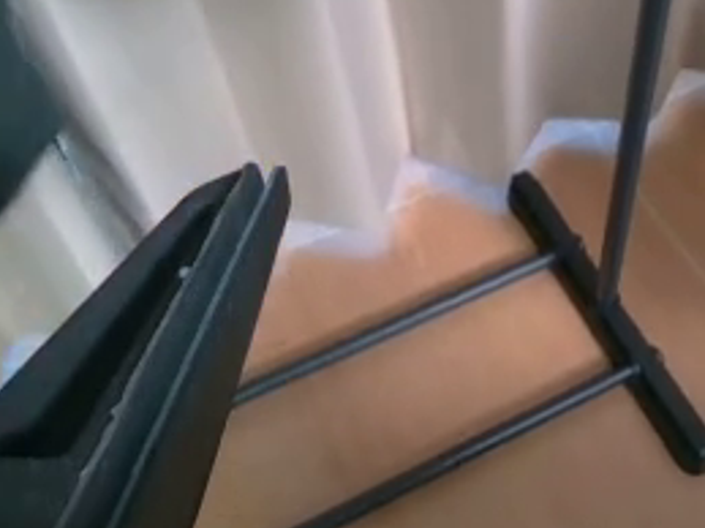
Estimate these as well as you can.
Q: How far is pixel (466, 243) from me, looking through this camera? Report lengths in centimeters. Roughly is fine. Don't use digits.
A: One hundred six centimetres.
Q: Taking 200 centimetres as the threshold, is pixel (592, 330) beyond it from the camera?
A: No.
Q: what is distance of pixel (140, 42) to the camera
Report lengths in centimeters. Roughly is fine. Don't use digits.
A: Seventy-four centimetres.
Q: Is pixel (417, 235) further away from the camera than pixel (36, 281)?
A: Yes.
